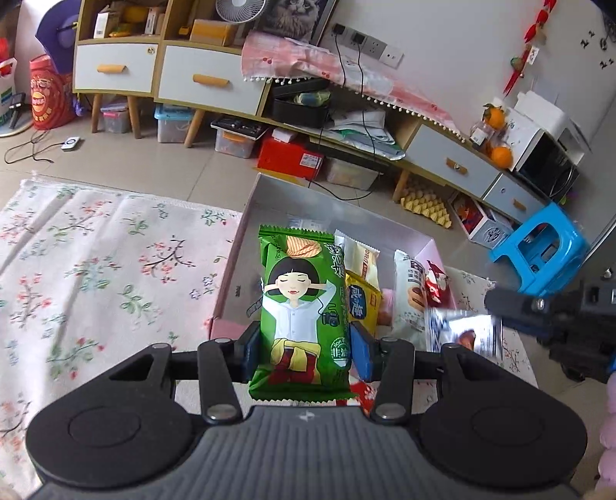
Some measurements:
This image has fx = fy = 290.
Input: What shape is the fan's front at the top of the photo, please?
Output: Round
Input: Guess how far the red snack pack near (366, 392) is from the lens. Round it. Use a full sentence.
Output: The red snack pack near (366, 392) lies at roughly 21cm from the camera.
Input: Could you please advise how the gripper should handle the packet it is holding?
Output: Hold it gently but securely by its sides so that the contents aren't crushed.
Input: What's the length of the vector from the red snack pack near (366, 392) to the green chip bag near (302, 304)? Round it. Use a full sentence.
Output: The red snack pack near (366, 392) and the green chip bag near (302, 304) are 12cm apart.
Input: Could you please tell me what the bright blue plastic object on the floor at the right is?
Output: A plastic stool
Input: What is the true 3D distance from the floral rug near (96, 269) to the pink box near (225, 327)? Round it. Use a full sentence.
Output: The pink box near (225, 327) lies at a distance from the floral rug near (96, 269) of about 14cm.
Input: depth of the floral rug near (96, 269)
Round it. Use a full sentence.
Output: The floral rug near (96, 269) lies at roughly 21cm from the camera.
